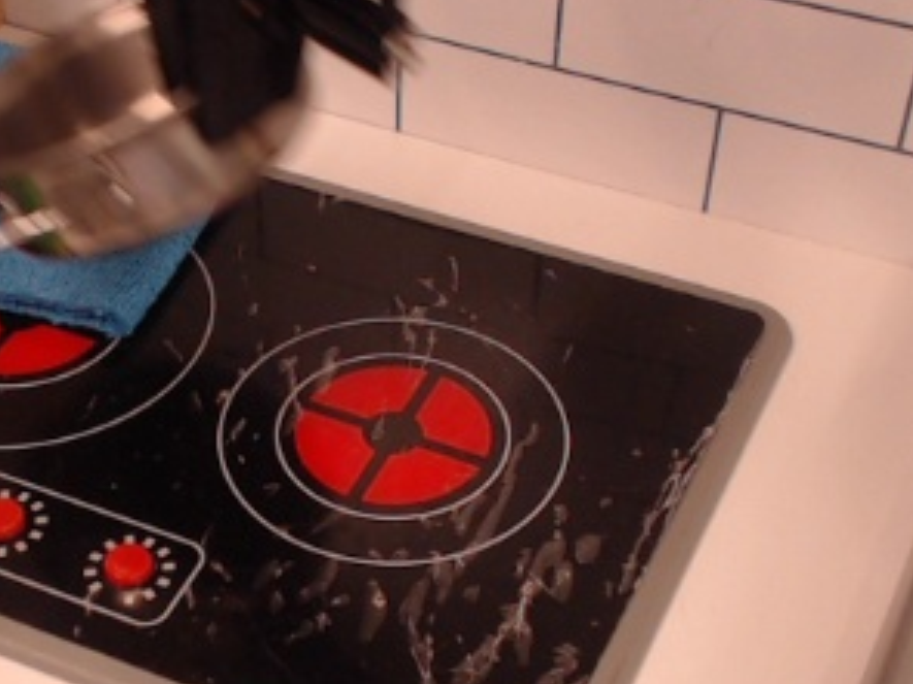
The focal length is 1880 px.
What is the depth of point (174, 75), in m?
0.44
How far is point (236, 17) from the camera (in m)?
0.41
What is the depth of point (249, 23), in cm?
40.6
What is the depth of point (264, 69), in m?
0.43
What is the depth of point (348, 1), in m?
0.40
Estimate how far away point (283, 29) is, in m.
0.42
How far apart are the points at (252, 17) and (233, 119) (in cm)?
3.3
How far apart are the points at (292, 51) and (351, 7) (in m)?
0.04
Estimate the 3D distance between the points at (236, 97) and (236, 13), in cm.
2.5
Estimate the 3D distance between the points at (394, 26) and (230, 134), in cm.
6.0
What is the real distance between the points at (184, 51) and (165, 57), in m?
0.005
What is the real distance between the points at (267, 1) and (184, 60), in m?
0.04
